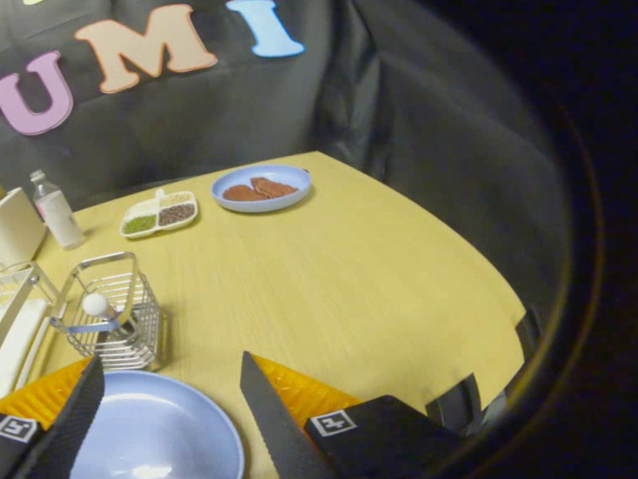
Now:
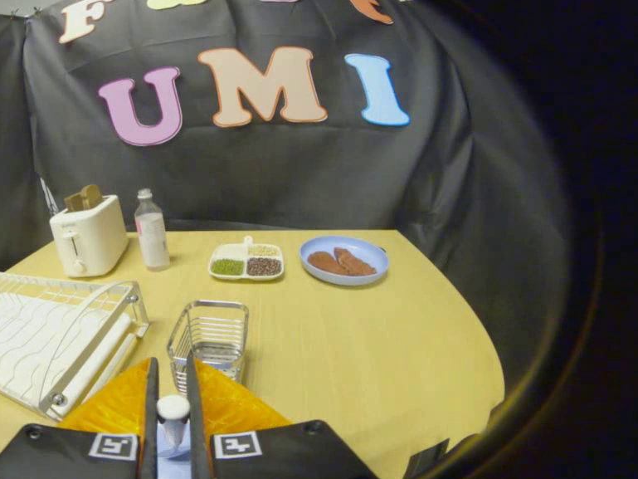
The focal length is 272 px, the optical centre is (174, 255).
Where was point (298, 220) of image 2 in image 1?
[213, 164]
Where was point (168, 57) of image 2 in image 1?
[47, 43]
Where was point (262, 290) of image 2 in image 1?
[178, 237]
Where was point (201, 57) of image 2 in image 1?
[78, 35]
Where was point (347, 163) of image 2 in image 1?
[247, 99]
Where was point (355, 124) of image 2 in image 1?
[248, 61]
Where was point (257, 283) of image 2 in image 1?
[172, 232]
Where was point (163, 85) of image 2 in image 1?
[46, 71]
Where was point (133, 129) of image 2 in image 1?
[27, 120]
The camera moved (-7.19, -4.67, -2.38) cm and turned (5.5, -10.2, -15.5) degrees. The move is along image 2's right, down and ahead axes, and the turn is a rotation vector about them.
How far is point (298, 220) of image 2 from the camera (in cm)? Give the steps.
Match in image 1: (213, 164)
Lens distortion: too large to triangulate
Estimated depth ≈ 78.7 cm
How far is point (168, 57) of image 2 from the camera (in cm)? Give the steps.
Match in image 1: (47, 43)
Lens distortion: too large to triangulate
Estimated depth ≈ 66.0 cm
